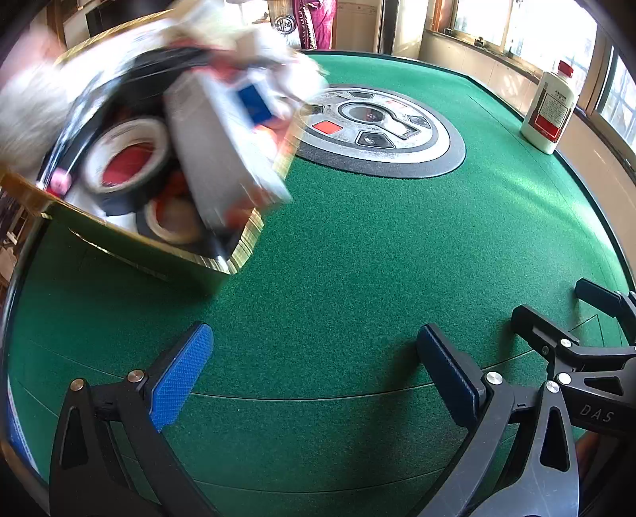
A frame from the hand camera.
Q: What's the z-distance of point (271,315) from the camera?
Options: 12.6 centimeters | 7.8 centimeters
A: 12.6 centimeters
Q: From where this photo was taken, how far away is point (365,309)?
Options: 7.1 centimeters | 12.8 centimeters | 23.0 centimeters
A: 12.8 centimeters
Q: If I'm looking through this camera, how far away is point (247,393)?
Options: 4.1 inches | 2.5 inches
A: 4.1 inches
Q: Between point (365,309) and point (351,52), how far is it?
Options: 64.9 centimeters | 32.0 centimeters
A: 64.9 centimeters
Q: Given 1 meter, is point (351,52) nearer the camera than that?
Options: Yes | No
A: Yes
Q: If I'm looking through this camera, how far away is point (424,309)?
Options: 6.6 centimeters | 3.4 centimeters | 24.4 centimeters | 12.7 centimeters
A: 12.7 centimeters
